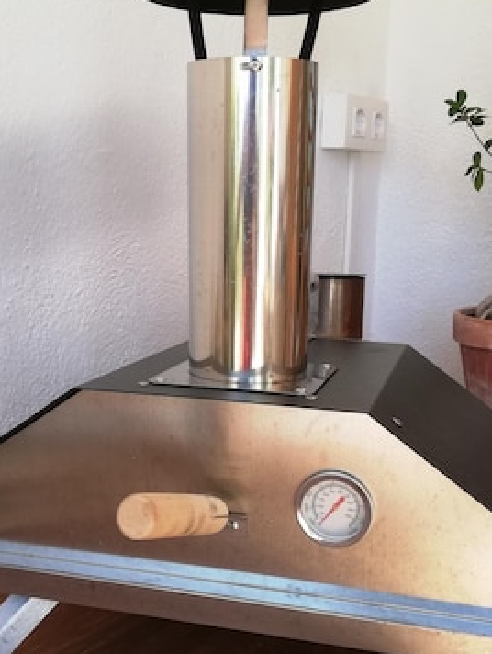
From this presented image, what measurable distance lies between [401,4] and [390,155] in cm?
24

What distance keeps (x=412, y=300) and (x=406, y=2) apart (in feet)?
1.59

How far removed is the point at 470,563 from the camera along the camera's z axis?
521 millimetres

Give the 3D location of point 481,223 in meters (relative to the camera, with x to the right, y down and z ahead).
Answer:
(0.38, -0.17, 1.49)

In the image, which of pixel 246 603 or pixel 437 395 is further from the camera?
pixel 437 395

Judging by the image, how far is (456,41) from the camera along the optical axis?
4.87ft

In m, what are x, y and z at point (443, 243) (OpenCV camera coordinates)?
(0.33, -0.14, 1.52)

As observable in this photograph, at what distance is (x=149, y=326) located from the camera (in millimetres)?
1065

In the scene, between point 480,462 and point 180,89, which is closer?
point 480,462

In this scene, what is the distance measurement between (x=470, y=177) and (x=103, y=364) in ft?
2.52

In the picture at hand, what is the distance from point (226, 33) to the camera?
3.77 feet

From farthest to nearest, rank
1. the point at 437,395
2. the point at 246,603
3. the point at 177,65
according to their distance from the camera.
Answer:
the point at 177,65 > the point at 437,395 > the point at 246,603

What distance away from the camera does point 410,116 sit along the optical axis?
1537mm

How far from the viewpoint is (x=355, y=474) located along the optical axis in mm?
533

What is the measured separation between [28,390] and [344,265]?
718 mm

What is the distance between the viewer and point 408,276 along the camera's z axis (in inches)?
61.5

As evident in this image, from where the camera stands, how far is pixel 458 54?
4.87 feet

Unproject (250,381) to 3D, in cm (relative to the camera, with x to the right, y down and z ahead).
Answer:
(0, 4, 61)

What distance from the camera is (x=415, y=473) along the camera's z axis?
525 mm

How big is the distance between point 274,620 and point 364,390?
158mm

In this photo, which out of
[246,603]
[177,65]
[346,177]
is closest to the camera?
[246,603]

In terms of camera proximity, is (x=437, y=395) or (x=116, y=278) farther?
(x=116, y=278)

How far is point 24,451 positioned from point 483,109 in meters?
1.10
